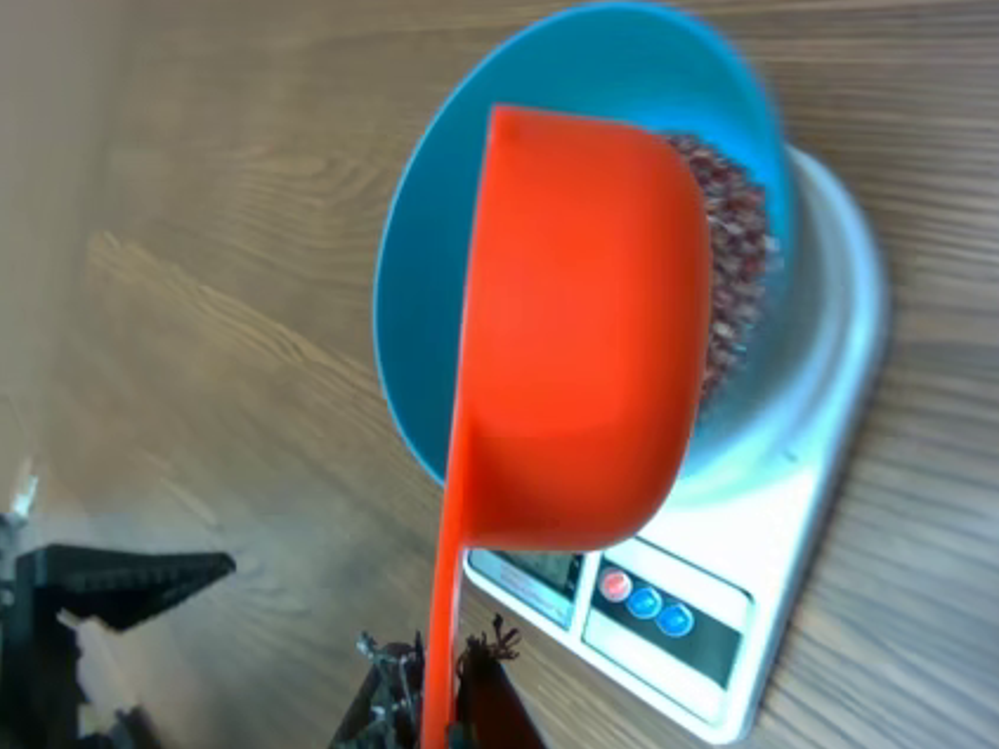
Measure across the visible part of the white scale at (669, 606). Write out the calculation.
Physical size ≈ 18.0 cm
Edge pixels: (592, 662), (887, 293)
Apparent size = √((887 - 592)² + (662 - 293)²) = 472 px
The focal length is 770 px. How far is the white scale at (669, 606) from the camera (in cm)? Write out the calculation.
Distance from the camera = focal length × physical size / apparent size = 770 × 18.0 / 472 = 29.4 cm
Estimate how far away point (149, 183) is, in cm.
78.1
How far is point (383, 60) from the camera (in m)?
0.505
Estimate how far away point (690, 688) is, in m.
0.287
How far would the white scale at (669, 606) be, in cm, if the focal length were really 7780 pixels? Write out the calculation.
Distance from the camera = focal length × physical size / apparent size = 7780 × 18.0 / 472 = 296.7 cm
